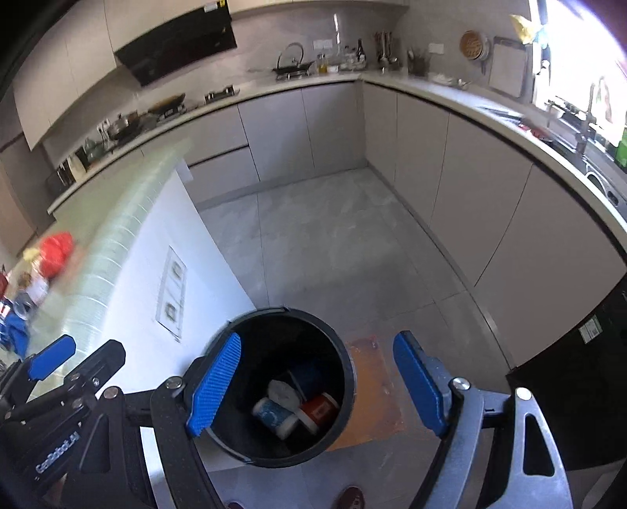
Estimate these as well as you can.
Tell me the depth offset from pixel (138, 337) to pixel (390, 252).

38.4 inches

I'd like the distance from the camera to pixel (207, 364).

3.2 inches

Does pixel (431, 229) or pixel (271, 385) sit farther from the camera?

Pixel (431, 229)

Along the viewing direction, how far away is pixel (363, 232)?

54.5 inches

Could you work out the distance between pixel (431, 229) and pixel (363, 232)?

15.8 inches

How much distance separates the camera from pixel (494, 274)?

30.7 inches

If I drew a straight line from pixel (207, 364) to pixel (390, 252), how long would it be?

50.0 inches

